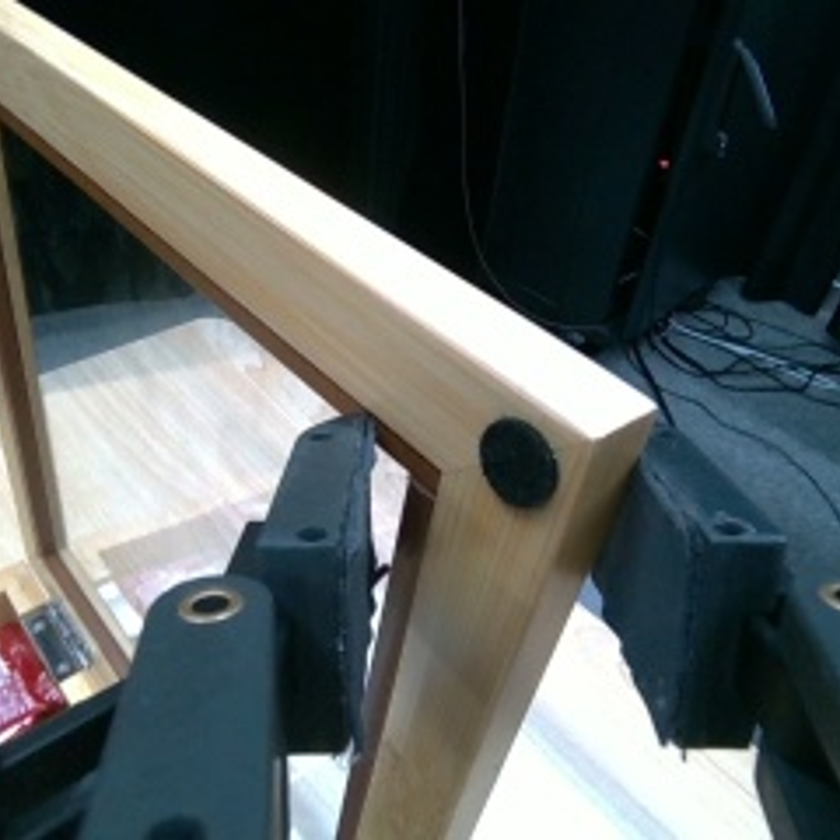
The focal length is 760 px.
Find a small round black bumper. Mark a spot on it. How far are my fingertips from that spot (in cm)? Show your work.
Where the fingertips would meet: at (478, 478), depth ~ 11.2 cm
Small round black bumper: at (519, 463), depth ~ 8.2 cm
Ahead = object depth - fingertip depth = 8.2 - 11.2 = -3.0 cm
Right of the fingertips ~ 0.2 cm
Down from the fingertips ~ -0.4 cm
Total distance = sqrt(ahead**2 + right**2 + down**2) = sqrt((-3.0)**2 + 0.2**2 + (-0.4)**2) = 3.0 cm
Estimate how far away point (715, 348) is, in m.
1.802
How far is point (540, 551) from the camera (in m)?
0.085
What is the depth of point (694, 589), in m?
0.072
